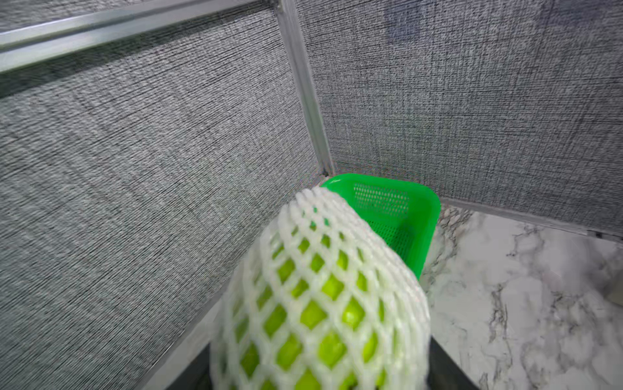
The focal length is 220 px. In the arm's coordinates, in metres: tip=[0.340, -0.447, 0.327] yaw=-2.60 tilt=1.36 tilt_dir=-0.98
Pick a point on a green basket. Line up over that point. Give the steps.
Green basket: pixel (399, 206)
Spot straight below the gripper: (318, 322)
Offset right in the picture ≈ 0.126 m
Offset up in the picture ≈ 0.326 m
Picture right, in the arm's axes = (cos(yaw), sin(yaw)) = (cos(-2.60), sin(-2.60)) = (-0.857, -0.516)
Picture up, in the arm's axes = (-sin(yaw), cos(yaw)) = (0.516, -0.857)
Move = offset right × picture right + offset up × picture up = 0.126 × (-0.857, -0.516) + 0.326 × (0.516, -0.857) = (0.060, -0.344) m
Goal = tip + move = (0.340, -0.447) + (0.060, -0.344) = (0.400, -0.791) m
Length of the move = √(0.060² + (-0.344)²) = 0.349 m
Lined up before moving (within 0.02 m)? 0.349 ≥ 0.02, so no
